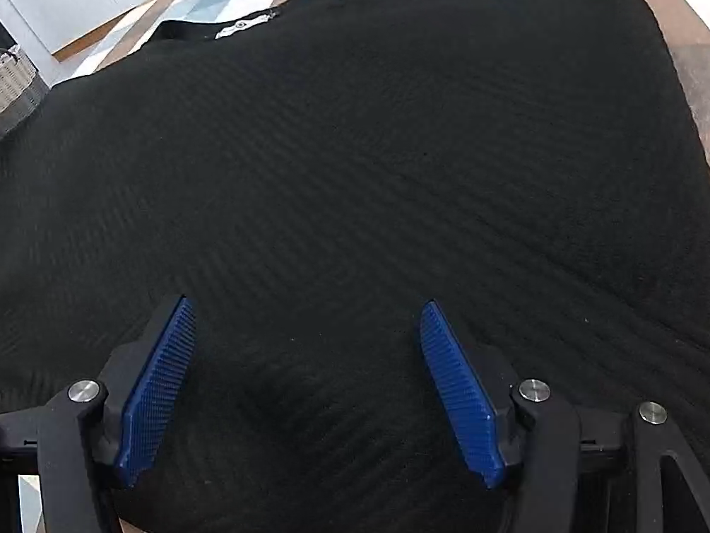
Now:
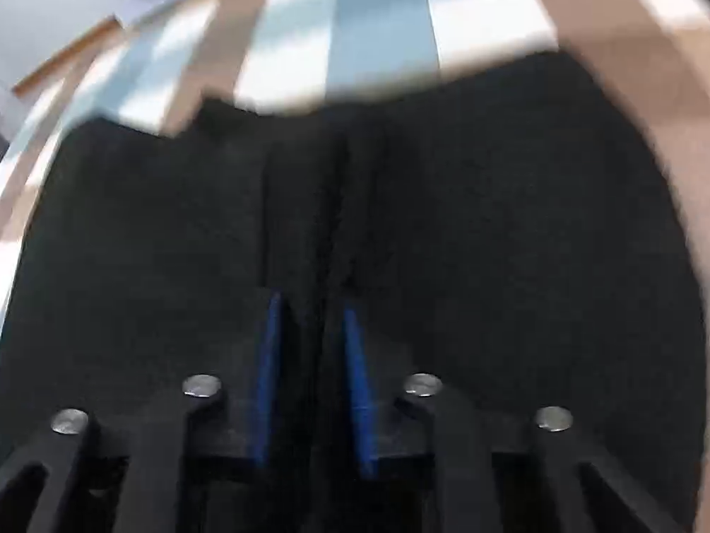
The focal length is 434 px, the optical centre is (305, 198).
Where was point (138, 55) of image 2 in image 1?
out of view
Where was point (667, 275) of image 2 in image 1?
[639, 30]
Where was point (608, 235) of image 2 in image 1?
[598, 13]
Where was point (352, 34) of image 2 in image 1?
out of view
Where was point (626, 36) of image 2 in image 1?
out of view
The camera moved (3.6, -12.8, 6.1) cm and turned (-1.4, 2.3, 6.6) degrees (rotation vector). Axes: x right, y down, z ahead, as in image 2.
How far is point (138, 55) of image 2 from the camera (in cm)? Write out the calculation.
Match in image 1: out of view, so can't triangulate
Estimated depth ≈ 42.3 cm
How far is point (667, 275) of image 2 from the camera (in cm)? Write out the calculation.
Match in image 1: (639, 30)
Lens distortion: too large to triangulate
Estimated depth ≈ 9.7 cm
